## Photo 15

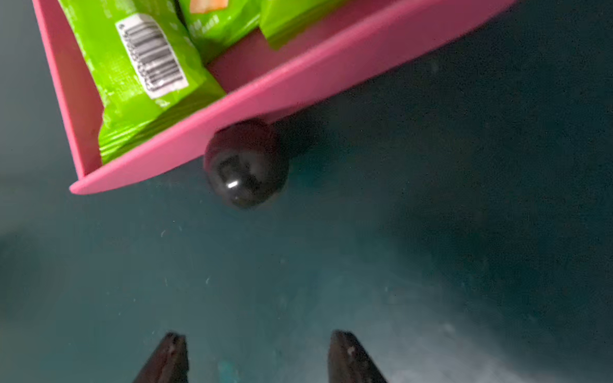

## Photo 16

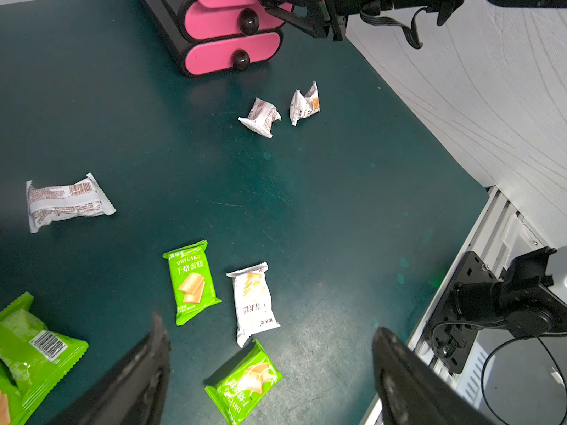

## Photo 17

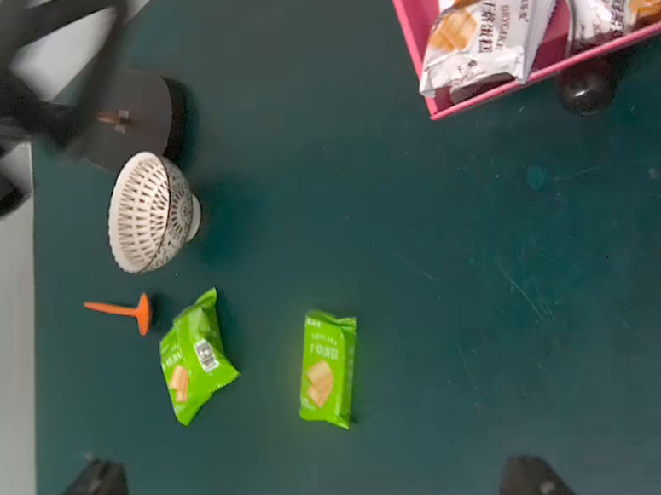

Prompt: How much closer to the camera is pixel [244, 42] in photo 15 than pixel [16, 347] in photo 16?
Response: 6.0 centimeters

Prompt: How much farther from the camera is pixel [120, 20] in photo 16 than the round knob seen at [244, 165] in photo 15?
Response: 25.1 centimeters

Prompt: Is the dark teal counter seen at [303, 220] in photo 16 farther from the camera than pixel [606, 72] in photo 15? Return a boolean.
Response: true

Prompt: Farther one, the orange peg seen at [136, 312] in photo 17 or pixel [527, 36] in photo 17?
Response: the orange peg seen at [136, 312] in photo 17

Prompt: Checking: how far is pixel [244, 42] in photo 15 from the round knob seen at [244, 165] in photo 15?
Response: about 5.3 centimeters

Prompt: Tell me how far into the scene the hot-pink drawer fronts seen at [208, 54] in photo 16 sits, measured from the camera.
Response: about 34.9 centimeters

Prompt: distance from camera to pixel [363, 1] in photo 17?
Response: about 46.1 centimeters

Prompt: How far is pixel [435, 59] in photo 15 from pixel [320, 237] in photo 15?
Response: about 7.2 centimeters

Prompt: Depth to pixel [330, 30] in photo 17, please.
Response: about 48.2 centimeters

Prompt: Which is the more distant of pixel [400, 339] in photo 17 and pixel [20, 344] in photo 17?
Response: pixel [20, 344] in photo 17

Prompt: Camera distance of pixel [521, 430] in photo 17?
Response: about 36.4 centimeters

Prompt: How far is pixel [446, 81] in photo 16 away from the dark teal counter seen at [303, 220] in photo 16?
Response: about 43.3 centimeters

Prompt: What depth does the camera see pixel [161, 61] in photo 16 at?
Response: about 36.7 centimeters

